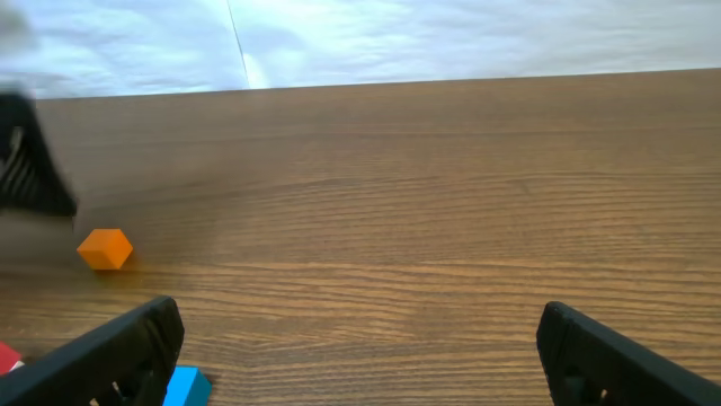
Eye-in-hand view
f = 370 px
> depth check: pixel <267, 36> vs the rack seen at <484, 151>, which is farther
Not visible
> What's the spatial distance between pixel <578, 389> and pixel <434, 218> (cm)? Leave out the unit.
27.3
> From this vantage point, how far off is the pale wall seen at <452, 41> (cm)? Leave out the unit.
56.2
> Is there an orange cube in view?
Yes
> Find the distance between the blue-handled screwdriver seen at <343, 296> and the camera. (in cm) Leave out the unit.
Blue-handled screwdriver not found
